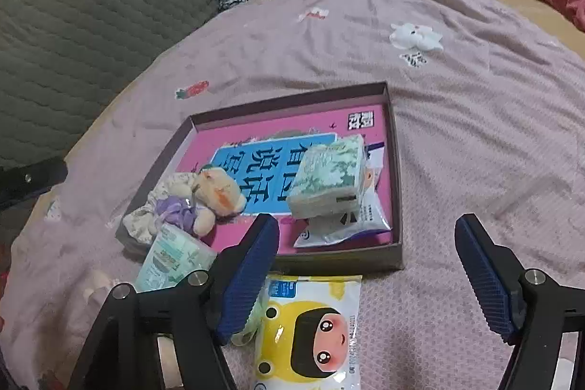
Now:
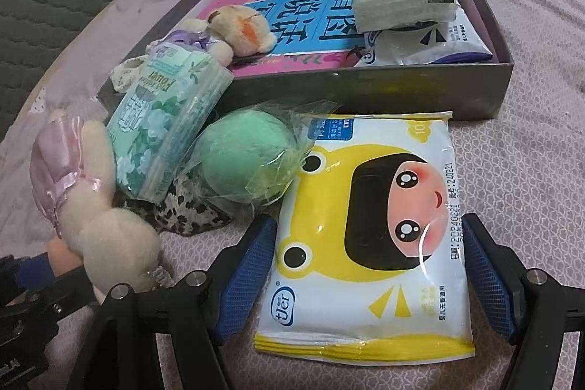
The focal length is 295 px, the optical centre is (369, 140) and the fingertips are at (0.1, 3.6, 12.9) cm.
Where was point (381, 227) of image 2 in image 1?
[309, 354]
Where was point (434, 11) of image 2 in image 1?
[343, 206]
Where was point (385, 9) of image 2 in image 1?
[308, 206]
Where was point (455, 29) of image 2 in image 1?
[365, 210]
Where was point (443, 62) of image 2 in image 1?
[351, 245]
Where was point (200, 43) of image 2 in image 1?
[190, 212]
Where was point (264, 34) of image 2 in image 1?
[235, 198]
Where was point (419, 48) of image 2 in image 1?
[339, 227]
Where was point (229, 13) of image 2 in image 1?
[207, 186]
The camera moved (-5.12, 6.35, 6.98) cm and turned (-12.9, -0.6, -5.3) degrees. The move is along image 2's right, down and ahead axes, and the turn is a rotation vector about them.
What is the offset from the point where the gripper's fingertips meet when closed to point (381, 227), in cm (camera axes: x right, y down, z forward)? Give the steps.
In image 1: (309, 354)
Lens distortion: too large to triangulate
Depth ≈ 10.5 cm
Right of the camera = (x - centre x) · depth / focal length = (381 - 369) · 10.5 / 295 = 0.4 cm
Down from the camera = (y - centre y) · depth / focal length = (227 - 140) · 10.5 / 295 = 3.1 cm
Offset = (right, down, depth) - fingertips = (0.4, 3.1, 10.5) - (0.1, 3.6, 12.9) = (0.3, -0.5, -2.4) cm
Is that point where the fingertips would close? maybe
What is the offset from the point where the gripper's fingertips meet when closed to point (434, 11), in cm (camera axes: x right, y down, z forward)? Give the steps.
In image 1: (343, 206)
Lens distortion: too large to triangulate
Depth ≈ 13.7 cm
Right of the camera ≈ 3.3 cm
Down from the camera ≈ -6.6 cm
Offset = (right, down, depth) - fingertips = (3.3, -6.6, 13.7) - (0.1, 3.6, 12.9) = (3.2, -10.2, 0.8) cm
Is that point where the fingertips would close? no
